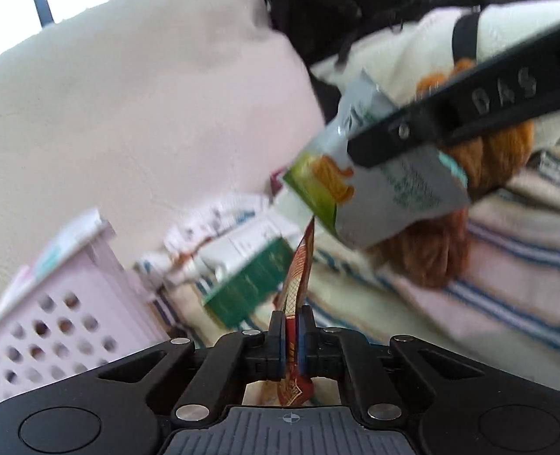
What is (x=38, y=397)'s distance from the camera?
52 mm

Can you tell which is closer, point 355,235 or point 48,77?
point 355,235

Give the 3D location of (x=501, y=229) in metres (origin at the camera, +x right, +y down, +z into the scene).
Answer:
(0.170, 0.000, 0.208)

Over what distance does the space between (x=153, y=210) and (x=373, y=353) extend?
380mm

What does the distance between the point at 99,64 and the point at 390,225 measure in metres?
0.455

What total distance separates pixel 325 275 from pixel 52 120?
422 mm

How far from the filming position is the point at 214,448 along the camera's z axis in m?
0.048

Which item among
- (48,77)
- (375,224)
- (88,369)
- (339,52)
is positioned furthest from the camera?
(339,52)

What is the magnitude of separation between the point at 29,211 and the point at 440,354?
0.480 m

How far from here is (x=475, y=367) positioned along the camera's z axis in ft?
0.221

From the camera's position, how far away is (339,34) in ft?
1.617

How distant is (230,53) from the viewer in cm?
44.8

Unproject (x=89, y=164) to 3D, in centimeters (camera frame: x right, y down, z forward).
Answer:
(-25.9, -8.6, 38.0)

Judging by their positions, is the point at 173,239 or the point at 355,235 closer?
the point at 355,235

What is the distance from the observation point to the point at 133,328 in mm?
145

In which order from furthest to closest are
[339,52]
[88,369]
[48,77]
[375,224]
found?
[339,52] → [48,77] → [375,224] → [88,369]

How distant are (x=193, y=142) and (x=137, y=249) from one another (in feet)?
0.533

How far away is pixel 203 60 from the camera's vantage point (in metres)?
0.433

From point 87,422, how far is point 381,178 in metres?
0.165

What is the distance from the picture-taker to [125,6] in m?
0.390

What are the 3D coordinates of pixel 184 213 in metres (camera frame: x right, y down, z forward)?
(-0.127, -0.020, 0.419)

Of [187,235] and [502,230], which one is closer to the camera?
[502,230]

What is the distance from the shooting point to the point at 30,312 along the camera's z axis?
0.109 m
